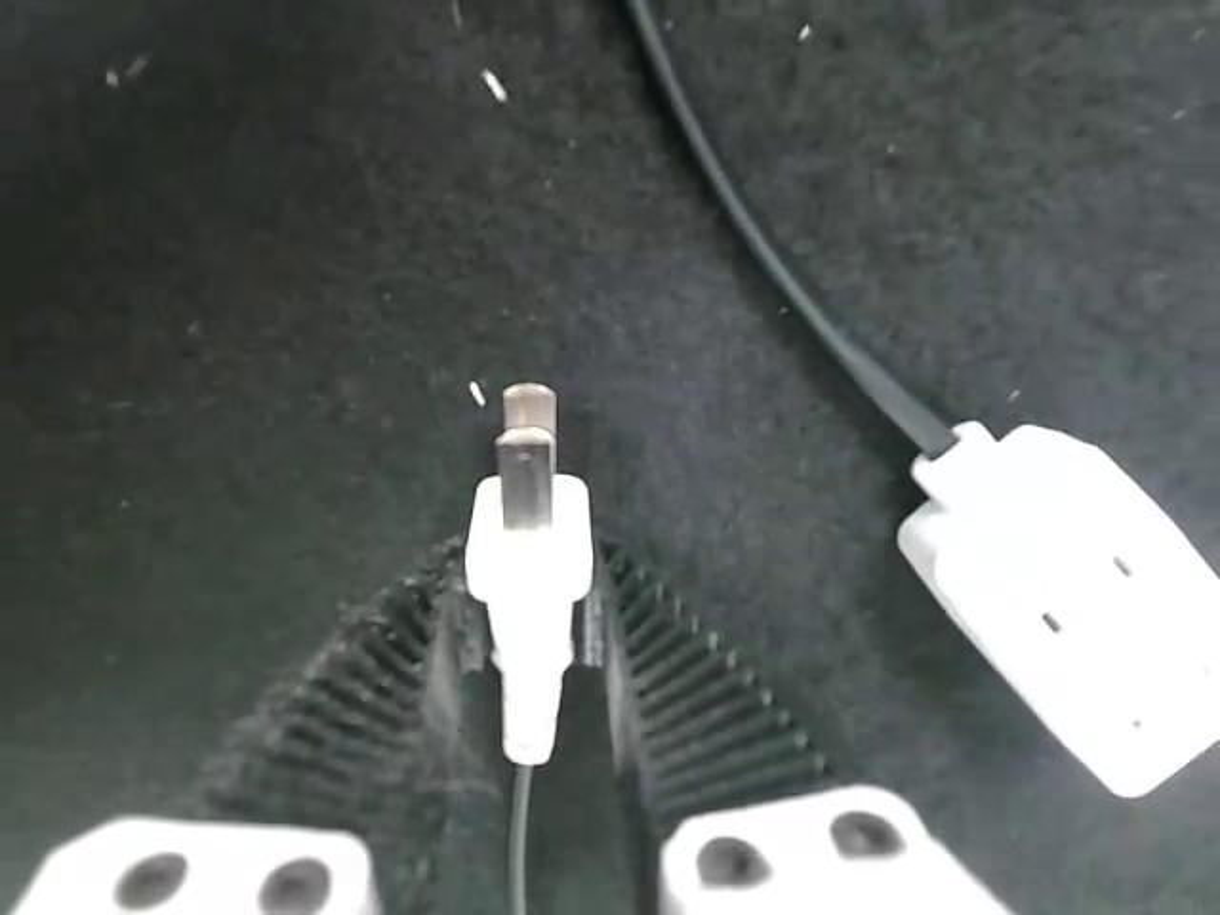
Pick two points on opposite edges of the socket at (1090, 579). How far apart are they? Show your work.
Physical size: about 3.0 cm
Endpoints: (993, 664), (1166, 514)
Apparent size = sqrt((1166 - 993)^2 + (664 - 514)^2) = 229 px
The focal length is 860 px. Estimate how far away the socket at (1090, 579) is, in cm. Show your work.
Distance from the camera = focal length * physical size / apparent size = 860 * 3.0 / 229 = 11.3 cm
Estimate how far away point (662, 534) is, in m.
0.13
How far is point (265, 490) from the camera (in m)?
0.12
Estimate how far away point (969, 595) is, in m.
0.12
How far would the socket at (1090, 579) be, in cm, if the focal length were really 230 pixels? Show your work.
Distance from the camera = focal length * physical size / apparent size = 230 * 3.0 / 229 = 3.0 cm
